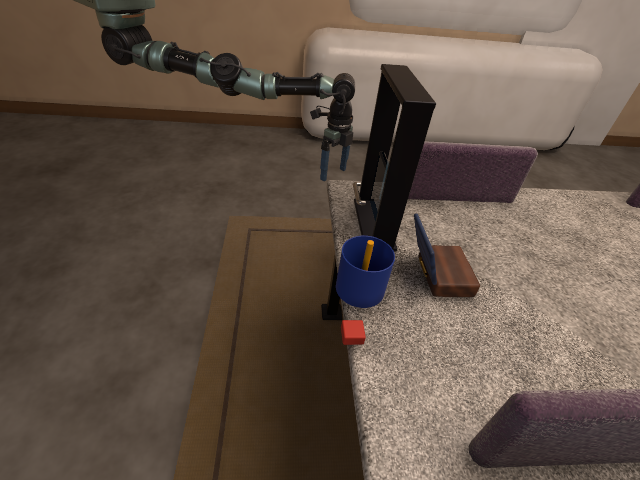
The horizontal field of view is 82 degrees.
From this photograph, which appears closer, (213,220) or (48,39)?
(213,220)

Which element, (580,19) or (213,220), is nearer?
(213,220)

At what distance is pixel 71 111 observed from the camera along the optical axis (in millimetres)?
3226

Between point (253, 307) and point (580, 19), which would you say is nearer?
point (253, 307)

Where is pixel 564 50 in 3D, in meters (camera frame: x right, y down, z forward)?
(2.011, -1.559, 3.016)

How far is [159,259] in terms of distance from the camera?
6.641 feet

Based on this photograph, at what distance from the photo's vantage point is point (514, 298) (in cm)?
99.5

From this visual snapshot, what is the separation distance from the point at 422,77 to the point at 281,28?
118.5 cm

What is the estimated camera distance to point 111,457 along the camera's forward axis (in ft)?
4.220

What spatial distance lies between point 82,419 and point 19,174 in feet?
6.526

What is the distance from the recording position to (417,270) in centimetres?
104.6

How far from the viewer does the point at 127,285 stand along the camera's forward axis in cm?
186.9

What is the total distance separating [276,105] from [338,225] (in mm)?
2487

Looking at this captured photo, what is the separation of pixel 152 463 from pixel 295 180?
1.959 meters

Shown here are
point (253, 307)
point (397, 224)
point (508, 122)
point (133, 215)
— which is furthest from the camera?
point (508, 122)

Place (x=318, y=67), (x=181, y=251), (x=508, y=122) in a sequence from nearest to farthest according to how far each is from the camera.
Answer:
(x=181, y=251)
(x=318, y=67)
(x=508, y=122)

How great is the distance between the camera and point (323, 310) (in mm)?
1815

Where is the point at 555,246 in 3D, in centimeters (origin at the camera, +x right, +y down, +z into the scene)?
(76.0, 2.1, 118.4)

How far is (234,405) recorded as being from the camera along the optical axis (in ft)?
4.718

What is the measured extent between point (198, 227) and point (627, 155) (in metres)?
4.079

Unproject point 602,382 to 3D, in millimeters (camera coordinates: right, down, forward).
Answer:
(634, 320, 822)

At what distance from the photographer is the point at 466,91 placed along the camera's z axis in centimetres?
298.2

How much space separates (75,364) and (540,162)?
372.6cm
